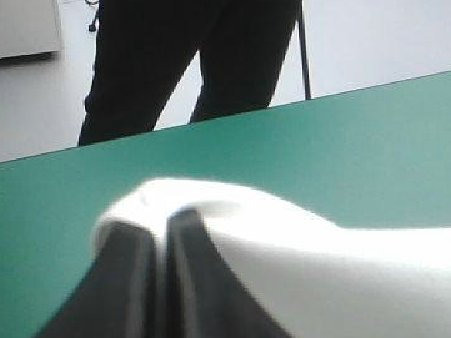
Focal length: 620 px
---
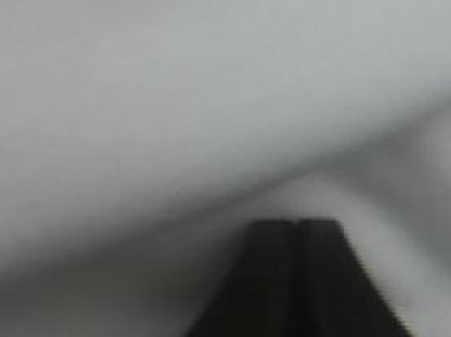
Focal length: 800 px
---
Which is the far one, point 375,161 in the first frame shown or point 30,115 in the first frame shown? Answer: point 30,115 in the first frame shown
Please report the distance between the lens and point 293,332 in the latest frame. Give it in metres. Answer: approx. 0.10 meters
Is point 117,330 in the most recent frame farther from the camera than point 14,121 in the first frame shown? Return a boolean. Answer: false
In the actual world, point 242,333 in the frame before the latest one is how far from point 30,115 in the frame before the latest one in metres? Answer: approx. 2.07 meters
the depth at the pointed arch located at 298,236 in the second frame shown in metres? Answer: approx. 0.11 meters
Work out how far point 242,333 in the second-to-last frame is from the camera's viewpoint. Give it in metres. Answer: approx. 0.08 meters
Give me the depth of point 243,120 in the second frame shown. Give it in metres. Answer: approx. 0.10 meters
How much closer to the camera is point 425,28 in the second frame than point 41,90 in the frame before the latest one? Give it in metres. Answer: 2.02 meters
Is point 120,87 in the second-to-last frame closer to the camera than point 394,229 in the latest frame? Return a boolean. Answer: false
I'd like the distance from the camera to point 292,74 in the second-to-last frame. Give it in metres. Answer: approx. 2.06 meters
